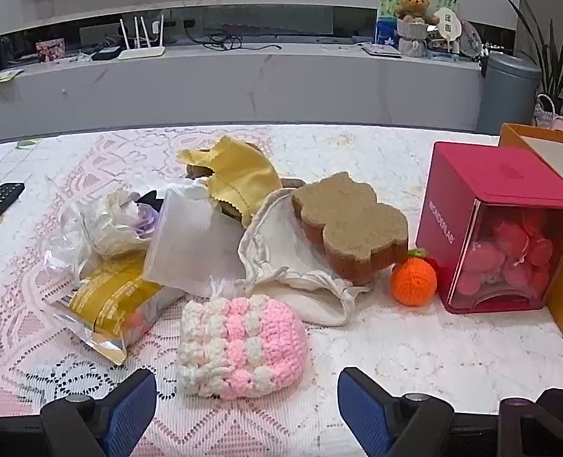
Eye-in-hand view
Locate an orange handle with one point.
Not in frame.
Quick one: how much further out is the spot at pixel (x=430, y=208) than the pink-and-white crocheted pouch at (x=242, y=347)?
About 121 millimeters.
